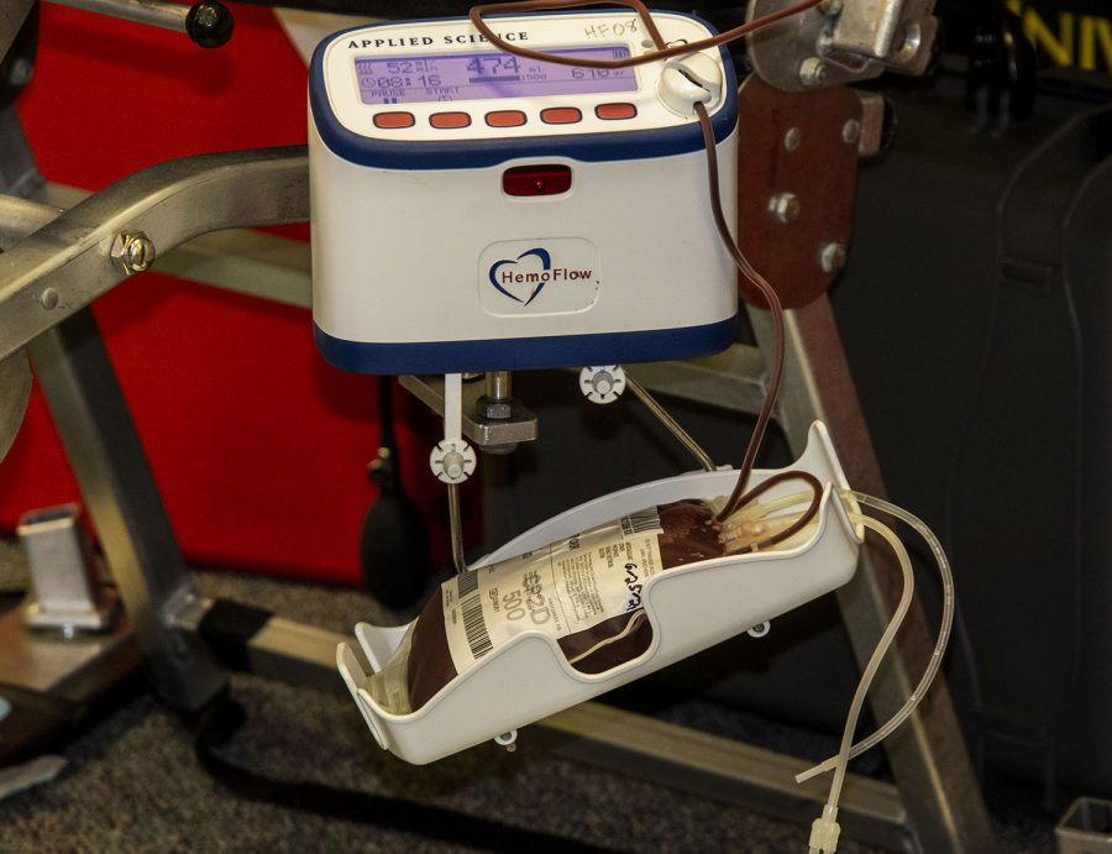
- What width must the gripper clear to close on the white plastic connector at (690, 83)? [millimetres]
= 30
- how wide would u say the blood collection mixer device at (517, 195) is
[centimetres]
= 18.9
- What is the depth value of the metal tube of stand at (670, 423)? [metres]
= 1.220
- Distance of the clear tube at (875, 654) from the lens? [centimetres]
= 111.5
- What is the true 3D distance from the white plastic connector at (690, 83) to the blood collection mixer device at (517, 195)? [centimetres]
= 9.3
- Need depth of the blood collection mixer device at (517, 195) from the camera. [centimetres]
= 106.0
